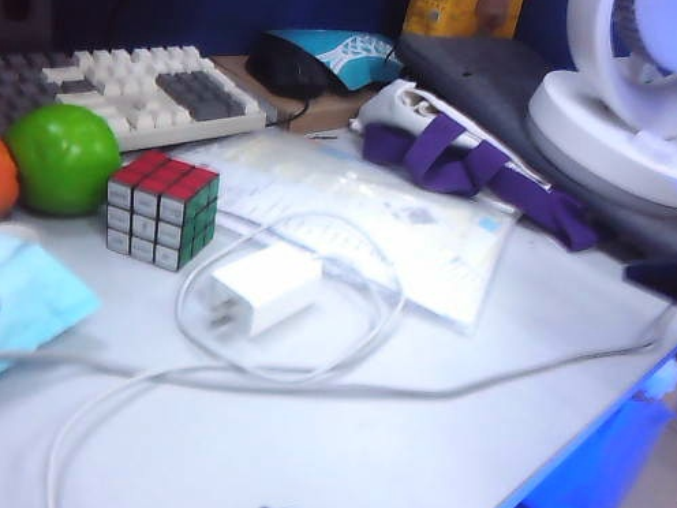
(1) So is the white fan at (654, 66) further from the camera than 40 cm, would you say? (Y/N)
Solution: Y
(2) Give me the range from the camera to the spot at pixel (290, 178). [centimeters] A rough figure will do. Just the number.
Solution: 58
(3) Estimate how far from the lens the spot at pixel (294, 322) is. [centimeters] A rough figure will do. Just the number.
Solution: 43
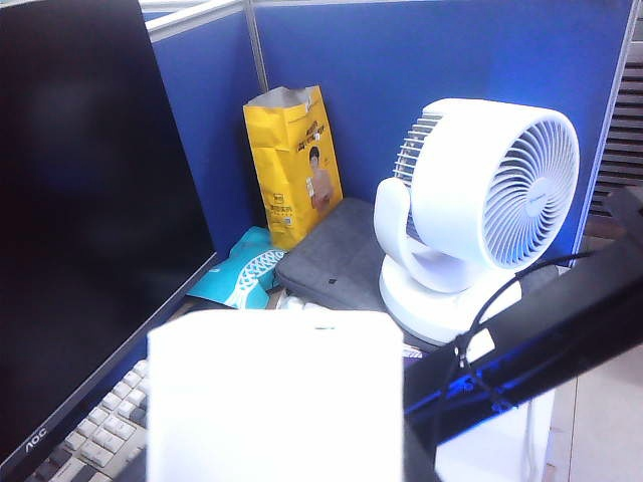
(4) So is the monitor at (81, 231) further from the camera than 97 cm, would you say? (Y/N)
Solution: N
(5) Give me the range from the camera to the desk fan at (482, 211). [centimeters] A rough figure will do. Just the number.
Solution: 48
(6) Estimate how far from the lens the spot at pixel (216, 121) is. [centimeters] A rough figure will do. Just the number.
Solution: 80
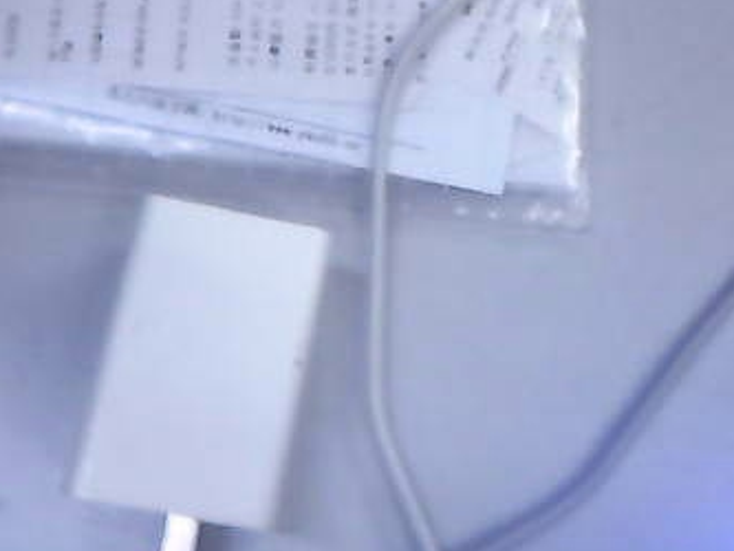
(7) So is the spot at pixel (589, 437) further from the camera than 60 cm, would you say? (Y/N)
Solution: N
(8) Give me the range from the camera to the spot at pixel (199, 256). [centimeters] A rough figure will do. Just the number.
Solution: 22
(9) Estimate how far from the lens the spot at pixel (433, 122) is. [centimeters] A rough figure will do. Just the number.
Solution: 26
